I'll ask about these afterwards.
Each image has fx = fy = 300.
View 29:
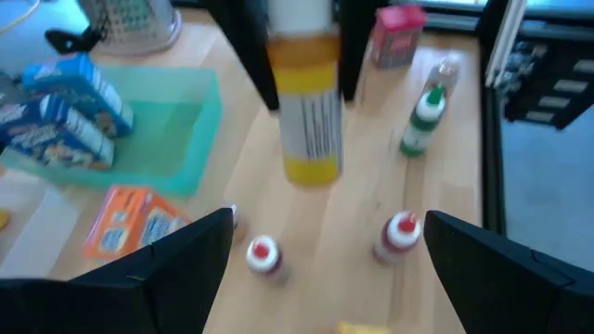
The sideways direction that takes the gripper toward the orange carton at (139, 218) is left.
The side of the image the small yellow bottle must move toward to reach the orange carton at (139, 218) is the left.
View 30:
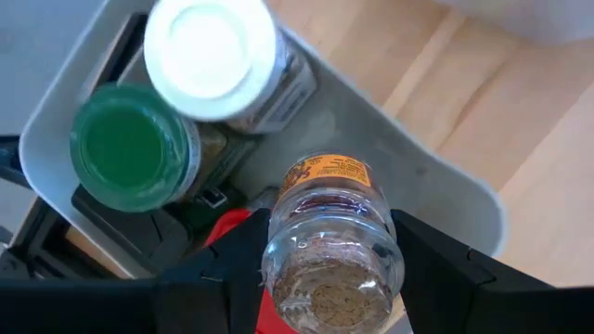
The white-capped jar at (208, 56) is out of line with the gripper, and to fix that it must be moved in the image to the right.
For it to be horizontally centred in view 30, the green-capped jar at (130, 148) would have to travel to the right.
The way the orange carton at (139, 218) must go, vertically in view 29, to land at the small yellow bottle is up.
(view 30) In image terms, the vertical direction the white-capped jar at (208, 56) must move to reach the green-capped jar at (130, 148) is down.
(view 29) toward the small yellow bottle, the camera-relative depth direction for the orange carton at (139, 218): closer
